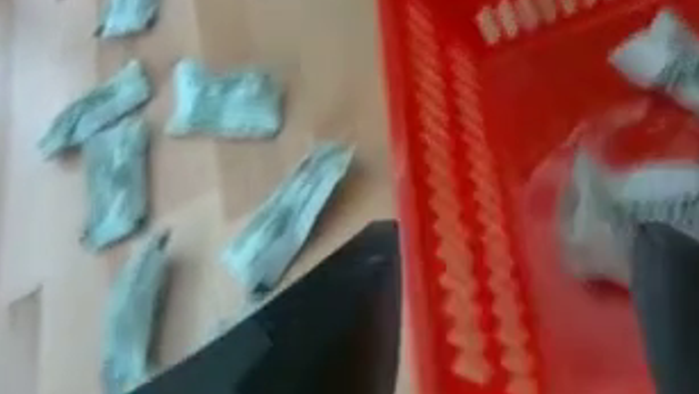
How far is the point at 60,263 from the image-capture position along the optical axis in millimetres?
320

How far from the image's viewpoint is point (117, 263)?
0.995 ft

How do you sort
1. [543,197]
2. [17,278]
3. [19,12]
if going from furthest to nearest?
[19,12], [17,278], [543,197]

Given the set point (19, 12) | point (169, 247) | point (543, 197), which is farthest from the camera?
point (19, 12)

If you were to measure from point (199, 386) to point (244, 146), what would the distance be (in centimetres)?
23.8

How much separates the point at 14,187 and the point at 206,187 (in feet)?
0.377

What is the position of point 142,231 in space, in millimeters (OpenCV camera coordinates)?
(-79, 12, 304)

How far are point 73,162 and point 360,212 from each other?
15.9cm

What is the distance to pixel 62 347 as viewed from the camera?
29.6cm

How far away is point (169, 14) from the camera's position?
369 mm

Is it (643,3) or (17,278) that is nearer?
(643,3)

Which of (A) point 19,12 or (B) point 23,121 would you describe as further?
(A) point 19,12

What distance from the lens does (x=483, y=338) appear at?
0.176m

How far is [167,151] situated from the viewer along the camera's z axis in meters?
0.320

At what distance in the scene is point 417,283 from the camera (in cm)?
16.5

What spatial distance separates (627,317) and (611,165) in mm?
46

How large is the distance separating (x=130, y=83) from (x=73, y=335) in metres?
0.115

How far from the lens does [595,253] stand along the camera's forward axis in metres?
0.187

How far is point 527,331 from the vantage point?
0.198 meters

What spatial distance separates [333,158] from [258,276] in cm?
4.7

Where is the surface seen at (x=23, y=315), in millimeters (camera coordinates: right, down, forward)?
(-127, 46, 316)

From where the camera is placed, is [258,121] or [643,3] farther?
[258,121]

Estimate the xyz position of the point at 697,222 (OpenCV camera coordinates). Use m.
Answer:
(0.088, 0.007, 0.177)
